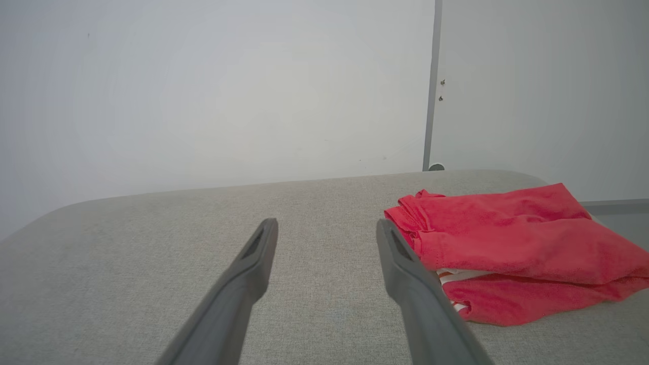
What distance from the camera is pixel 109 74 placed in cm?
58.8

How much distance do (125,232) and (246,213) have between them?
7.96 inches

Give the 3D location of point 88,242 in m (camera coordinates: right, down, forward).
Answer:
(-0.384, 0.099, 0.395)

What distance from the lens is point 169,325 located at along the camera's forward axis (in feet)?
0.810

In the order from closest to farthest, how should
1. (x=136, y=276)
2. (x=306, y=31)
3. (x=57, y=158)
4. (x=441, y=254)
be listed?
(x=441, y=254)
(x=136, y=276)
(x=306, y=31)
(x=57, y=158)

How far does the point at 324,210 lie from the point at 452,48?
0.498 metres

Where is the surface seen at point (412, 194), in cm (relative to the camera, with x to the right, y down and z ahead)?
(14.1, 2.0, 39.5)

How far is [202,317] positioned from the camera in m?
0.063

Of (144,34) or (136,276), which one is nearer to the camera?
(136,276)

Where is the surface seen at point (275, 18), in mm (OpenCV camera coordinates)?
(-102, -342, 516)

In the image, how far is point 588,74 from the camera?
0.566m

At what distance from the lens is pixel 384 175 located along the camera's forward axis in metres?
0.468

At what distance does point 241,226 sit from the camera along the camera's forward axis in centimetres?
36.7

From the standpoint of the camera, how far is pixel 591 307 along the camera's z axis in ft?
0.693

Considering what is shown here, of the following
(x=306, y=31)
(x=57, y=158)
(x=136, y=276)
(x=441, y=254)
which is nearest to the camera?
(x=441, y=254)

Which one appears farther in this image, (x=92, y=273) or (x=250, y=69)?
(x=250, y=69)

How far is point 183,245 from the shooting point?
34.6 cm

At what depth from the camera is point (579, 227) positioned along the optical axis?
237 millimetres

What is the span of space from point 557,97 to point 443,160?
30.4 centimetres

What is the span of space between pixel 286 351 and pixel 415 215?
197mm

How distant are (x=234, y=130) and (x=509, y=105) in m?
0.699

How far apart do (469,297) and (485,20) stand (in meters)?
0.606

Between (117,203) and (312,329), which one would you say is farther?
(117,203)
